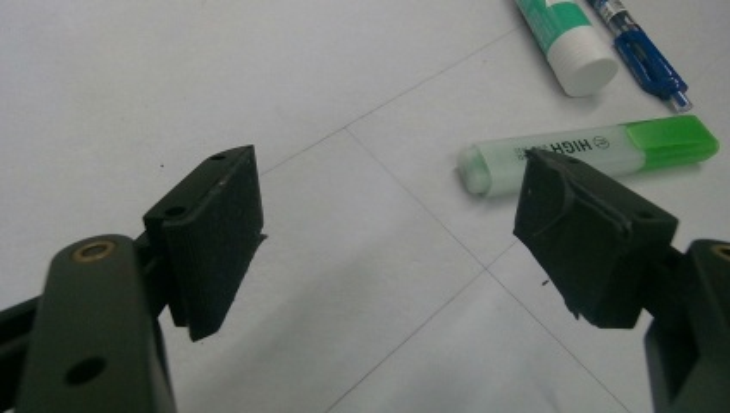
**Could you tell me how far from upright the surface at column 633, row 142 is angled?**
around 86°

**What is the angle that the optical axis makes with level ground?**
around 60°

